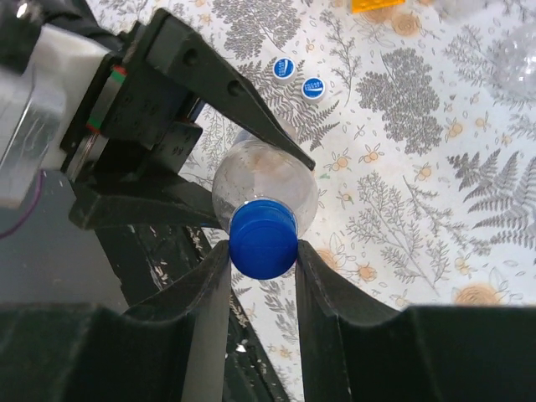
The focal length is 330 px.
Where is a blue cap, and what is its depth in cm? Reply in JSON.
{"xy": [263, 238], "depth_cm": 13.5}
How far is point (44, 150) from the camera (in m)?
0.101
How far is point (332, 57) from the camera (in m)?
0.411
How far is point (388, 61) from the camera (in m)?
0.395
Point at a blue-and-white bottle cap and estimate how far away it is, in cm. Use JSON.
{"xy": [286, 69], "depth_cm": 40.9}
